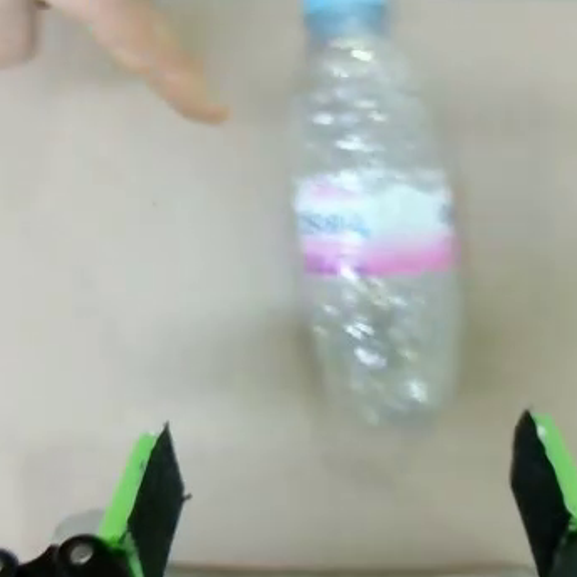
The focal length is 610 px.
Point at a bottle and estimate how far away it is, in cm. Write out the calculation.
Position in the image: (378, 249)
Edge pixels: (293, 203), (449, 187)
Size in the image = sqrt((449 - 293)^2 + (203 - 187)^2) = 157 px
True size: about 5.7 cm
Distance = focal length * true size / size in the image = 610 * 5.7 / 157 = 22.1 cm
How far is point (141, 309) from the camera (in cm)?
26.7
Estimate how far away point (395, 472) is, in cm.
26.5
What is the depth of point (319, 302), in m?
0.229
